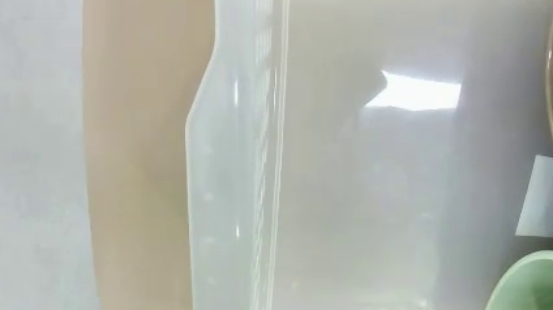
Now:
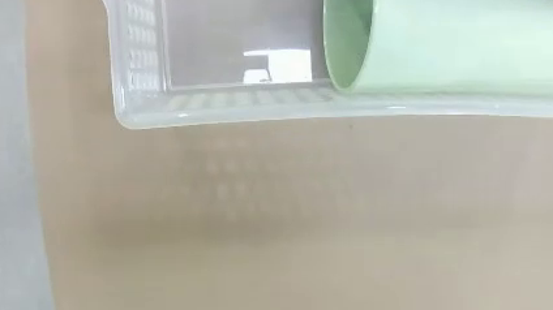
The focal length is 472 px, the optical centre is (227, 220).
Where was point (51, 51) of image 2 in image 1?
[120, 234]
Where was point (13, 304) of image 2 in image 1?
[74, 254]
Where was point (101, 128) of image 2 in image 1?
out of view
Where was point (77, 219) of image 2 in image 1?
out of view
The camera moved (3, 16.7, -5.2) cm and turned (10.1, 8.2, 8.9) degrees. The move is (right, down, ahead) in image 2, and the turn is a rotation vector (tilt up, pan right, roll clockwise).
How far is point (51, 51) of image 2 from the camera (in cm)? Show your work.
Match in image 1: (120, 234)
Lens distortion: too large to triangulate
Estimated depth ≈ 27.5 cm
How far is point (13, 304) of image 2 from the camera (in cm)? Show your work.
Match in image 1: (74, 254)
Lens distortion: too large to triangulate
Estimated depth ≈ 130.2 cm
